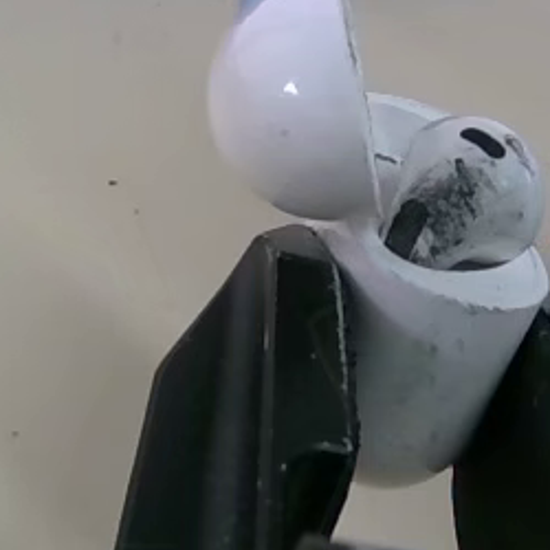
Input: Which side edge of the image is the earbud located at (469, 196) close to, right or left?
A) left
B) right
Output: B) right
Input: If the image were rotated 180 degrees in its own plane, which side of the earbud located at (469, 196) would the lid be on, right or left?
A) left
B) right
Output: B) right
